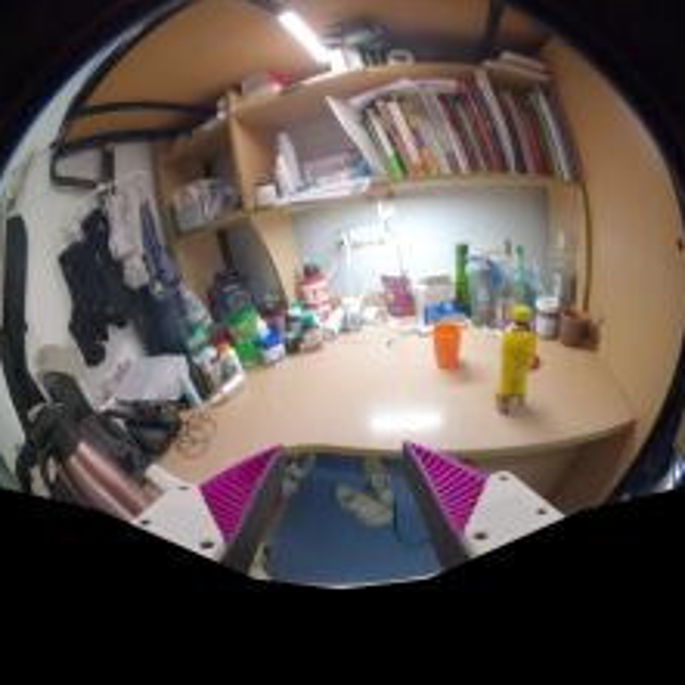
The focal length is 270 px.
Hey, which is nearer the camera, the yellow bottle near (519, 361) or the wooden desk near (367, 401)?
The closer one is the yellow bottle.
What is the distance between the camera and the orange cup near (447, 345) in centimetres? Round it.
The depth is 61 cm.
please estimate depth for the spot at (196, 193)
In centimetres, please. Round it.
Depth: 66 cm.
Give me the depth of the spot at (184, 512). In centimetres, please. Round it.
7 cm or so.
Can you tell how far the spot at (261, 317) is from the camera in centimetres? Round it.
Its depth is about 89 cm.
Please report the distance between the lens and the spot at (388, 317). In centimetres, please. Round it.
Somewhere near 97 cm.
Depth of the spot at (426, 271) from the viewer in centimetres? Round it.
It's roughly 102 cm from the lens.
Calculate the distance from the yellow bottle near (519, 361) to the wooden desk near (367, 401). In centimetres, please. Round it.
I'd say 34 cm.
